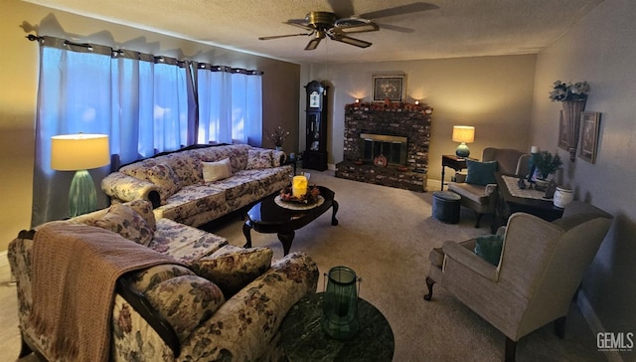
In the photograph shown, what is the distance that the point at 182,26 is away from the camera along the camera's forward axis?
372cm

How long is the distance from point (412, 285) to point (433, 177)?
3838mm

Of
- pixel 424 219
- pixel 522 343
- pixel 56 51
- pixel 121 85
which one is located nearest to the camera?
pixel 522 343

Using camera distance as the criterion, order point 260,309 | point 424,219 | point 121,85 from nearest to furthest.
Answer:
point 260,309 → point 121,85 → point 424,219

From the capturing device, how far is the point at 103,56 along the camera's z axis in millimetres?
3531

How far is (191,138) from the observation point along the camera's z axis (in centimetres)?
479

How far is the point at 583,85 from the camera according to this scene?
282cm

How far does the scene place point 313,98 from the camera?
281 inches

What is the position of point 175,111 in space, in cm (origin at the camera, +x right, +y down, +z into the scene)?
(-202, -98, 450)

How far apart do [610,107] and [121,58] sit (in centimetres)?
472

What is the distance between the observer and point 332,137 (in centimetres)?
730

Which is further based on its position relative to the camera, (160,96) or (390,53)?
(390,53)

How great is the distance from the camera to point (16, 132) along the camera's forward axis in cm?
298

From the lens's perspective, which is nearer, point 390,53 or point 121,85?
point 121,85

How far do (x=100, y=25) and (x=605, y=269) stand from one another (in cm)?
522

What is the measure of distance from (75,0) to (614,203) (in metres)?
4.68

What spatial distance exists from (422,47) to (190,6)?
10.7 ft

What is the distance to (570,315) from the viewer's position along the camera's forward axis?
2.44 m

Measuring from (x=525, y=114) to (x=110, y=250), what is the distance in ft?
19.6

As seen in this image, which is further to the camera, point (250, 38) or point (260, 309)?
point (250, 38)

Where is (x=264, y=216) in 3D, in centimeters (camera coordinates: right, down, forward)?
(-52, 35, 312)

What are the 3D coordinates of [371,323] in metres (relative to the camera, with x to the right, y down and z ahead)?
(0.25, 0.67, 1.48)

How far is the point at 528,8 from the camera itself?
2.77 metres
